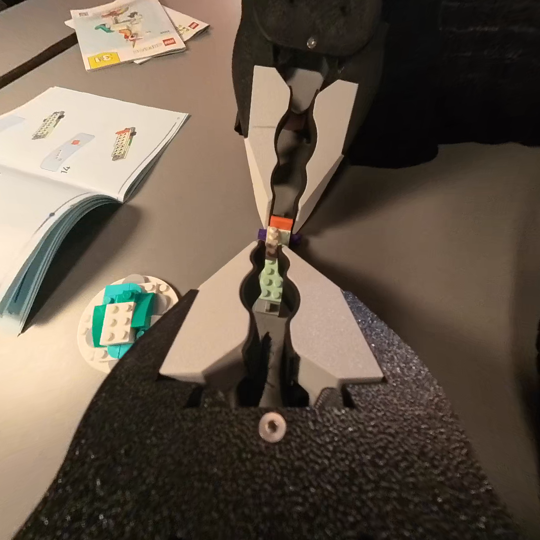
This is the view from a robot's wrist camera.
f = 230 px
Q: Hey, which is nearer the camera, the open instruction booklet @ (87, 146) or the round white plate @ (163, 292)?
A: The round white plate.
Q: How far does the camera sit from pixel (148, 315), in inches? Round it.
A: Roughly 6 in.
Q: Which is nearer in depth, the orange brick @ (280, 222) or pixel (480, 114)?
A: The orange brick @ (280, 222).
Q: Tell which is farther away: pixel (242, 443) or pixel (290, 187).
A: Pixel (290, 187).
